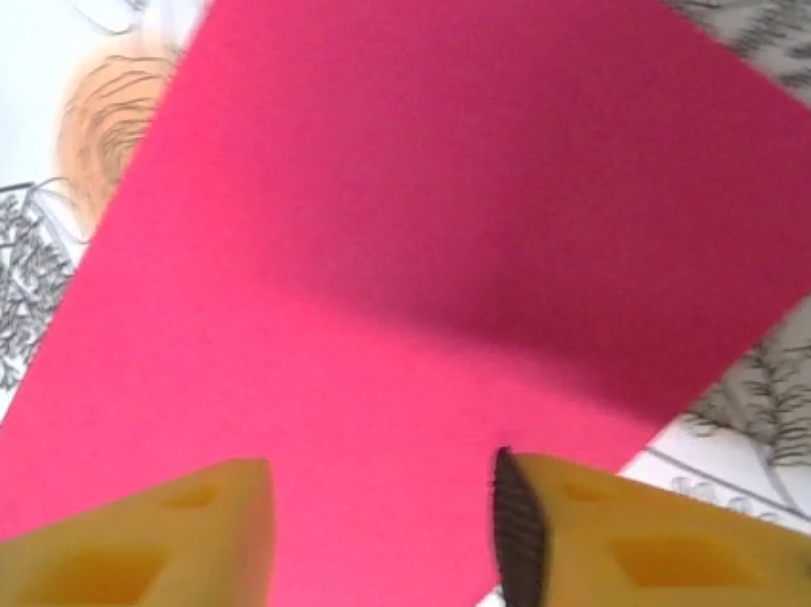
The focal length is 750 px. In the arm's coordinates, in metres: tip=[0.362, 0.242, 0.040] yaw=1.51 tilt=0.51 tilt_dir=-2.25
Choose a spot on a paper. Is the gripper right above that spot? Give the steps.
Paper: at (413, 228)
Going straight down, the gripper lands at: (456, 407)
Offset right in the picture: about -0.007 m
Offset up in the picture: about 0.029 m
Picture right, in the arm's axes = (cos(yaw), sin(yaw)) = (cos(1.51), sin(1.51)) = (0.061, 0.998)
Picture up, in the arm's axes = (-sin(yaw), cos(yaw)) = (-0.998, 0.061)
Move = offset right * picture right + offset up * picture up = -0.007 * (0.061, 0.998) + 0.029 * (-0.998, 0.061) = (-0.029, -0.005) m
New position = tip + move = (0.362, 0.242) + (-0.029, -0.005) = (0.333, 0.237) m
Length of the move = sqrt((-0.029)^2 + (-0.005)^2) = 0.029 m
Lined up (within 0.02 m)? 0.029 >= 0.02, so no
